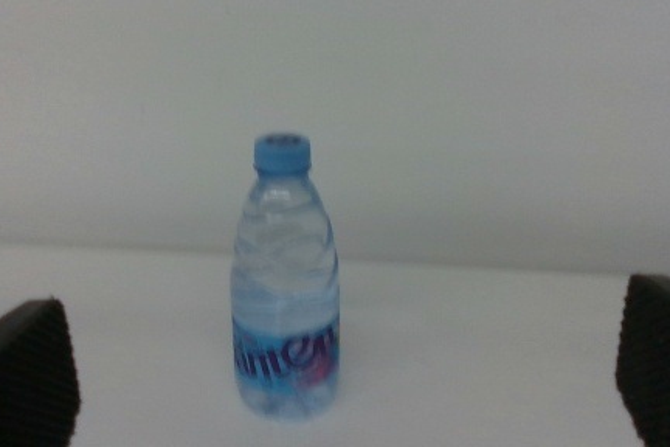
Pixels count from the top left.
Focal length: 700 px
[INFO] the bottle actual length: 166 mm
[INFO] true width of the bottle: 59 mm
[INFO] the bottle camera depth: 379 mm
